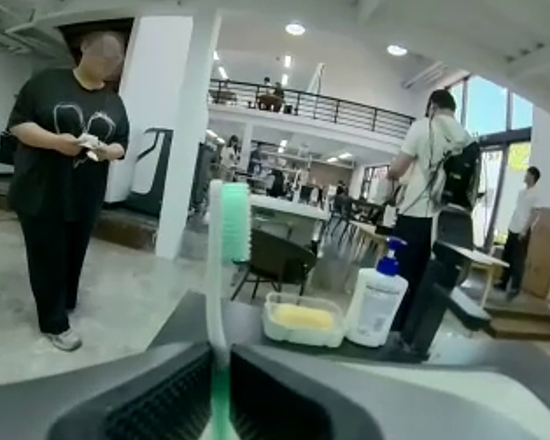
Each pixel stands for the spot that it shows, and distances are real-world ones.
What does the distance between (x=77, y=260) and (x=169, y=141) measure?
5.837ft

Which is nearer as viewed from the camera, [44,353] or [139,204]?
[44,353]

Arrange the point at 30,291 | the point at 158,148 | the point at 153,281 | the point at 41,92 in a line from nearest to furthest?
the point at 41,92 < the point at 30,291 < the point at 153,281 < the point at 158,148

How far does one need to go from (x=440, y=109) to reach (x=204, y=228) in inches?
88.30

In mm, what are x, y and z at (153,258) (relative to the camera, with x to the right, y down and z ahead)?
(-1104, 361, 2232)

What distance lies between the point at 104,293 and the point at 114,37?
1.517 m

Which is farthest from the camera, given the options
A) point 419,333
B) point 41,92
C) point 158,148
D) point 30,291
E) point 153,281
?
point 158,148

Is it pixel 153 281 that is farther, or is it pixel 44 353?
pixel 153 281

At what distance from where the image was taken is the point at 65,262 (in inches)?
38.99

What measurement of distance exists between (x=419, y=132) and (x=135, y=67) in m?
2.636

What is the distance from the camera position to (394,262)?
38.4 centimetres

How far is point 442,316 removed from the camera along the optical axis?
369mm

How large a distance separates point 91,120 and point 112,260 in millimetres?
1433

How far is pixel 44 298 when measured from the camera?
902 mm

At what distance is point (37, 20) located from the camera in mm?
1893

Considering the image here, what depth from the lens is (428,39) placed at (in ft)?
6.929

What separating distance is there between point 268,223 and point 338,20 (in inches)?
76.11

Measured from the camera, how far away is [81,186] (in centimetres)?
99.0

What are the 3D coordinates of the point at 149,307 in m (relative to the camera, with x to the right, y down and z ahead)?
(-0.775, 0.565, 1.498)

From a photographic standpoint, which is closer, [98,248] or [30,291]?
[30,291]

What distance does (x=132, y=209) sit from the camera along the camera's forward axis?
8.629 ft

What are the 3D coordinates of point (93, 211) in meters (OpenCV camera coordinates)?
(-0.886, -0.044, 1.106)

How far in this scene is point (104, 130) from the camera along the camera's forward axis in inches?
38.76
